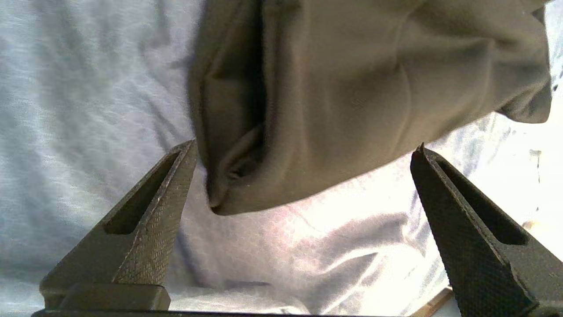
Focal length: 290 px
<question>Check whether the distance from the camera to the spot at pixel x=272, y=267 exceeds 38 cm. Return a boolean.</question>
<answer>False</answer>
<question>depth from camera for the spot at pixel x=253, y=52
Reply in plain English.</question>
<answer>The spot at pixel x=253, y=52 is at a depth of 17.3 cm.</answer>
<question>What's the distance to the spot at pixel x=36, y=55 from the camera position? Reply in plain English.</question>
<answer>The z-distance from the camera to the spot at pixel x=36, y=55 is 10.9 cm.</answer>
